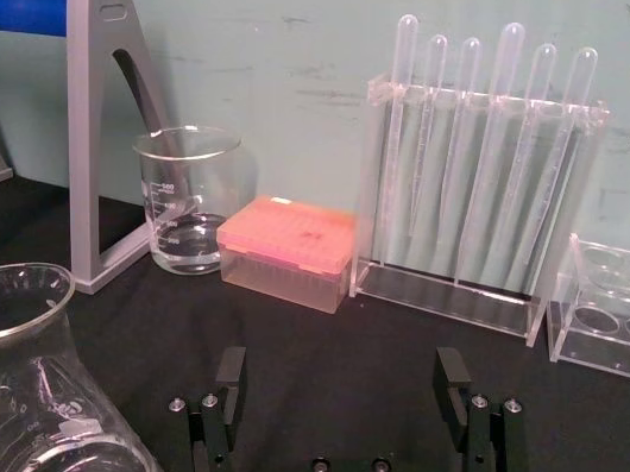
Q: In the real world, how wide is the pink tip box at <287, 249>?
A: 0.117 meters
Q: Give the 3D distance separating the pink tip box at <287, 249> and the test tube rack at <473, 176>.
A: 0.169 meters
